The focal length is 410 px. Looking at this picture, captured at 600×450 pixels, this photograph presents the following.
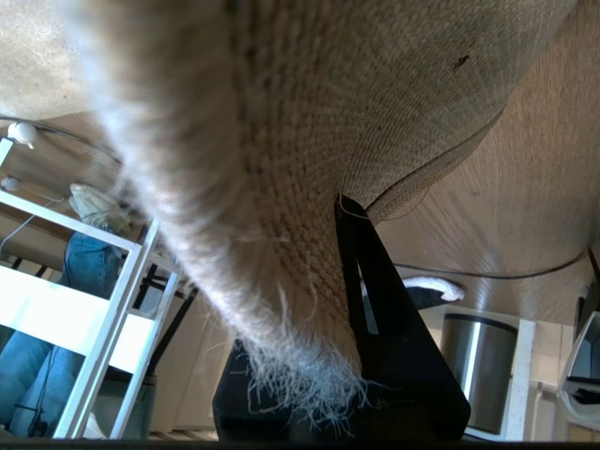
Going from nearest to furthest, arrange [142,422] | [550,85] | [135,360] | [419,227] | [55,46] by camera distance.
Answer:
[550,85] → [55,46] → [419,227] → [135,360] → [142,422]

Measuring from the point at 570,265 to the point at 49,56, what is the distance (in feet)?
2.870

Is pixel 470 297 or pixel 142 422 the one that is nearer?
pixel 470 297

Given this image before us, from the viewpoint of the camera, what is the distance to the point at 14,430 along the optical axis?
1022 millimetres

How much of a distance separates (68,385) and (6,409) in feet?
0.635

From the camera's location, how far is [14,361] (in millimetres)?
1095

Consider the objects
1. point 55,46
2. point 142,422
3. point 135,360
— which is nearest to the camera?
point 55,46

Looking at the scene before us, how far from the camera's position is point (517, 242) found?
0.688 meters

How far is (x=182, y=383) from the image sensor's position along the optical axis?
1.628m

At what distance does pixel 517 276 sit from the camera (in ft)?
2.742

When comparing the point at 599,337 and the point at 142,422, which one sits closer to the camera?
the point at 599,337

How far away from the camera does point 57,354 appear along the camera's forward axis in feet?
3.549

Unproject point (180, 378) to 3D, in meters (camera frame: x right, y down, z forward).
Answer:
(-0.491, 0.627, 1.622)

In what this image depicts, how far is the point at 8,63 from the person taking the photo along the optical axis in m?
0.573

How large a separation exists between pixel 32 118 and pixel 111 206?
1.484 ft

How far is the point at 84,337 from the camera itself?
0.964 metres

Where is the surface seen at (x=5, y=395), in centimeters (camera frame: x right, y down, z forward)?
(-81.3, 46.9, 106.2)

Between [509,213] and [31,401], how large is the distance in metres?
1.216

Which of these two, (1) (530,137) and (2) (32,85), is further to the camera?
(2) (32,85)

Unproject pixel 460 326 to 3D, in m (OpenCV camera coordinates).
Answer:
(0.491, 0.314, 1.266)

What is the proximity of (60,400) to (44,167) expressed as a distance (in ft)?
2.038

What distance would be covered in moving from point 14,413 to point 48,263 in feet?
2.970

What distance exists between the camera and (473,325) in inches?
48.85
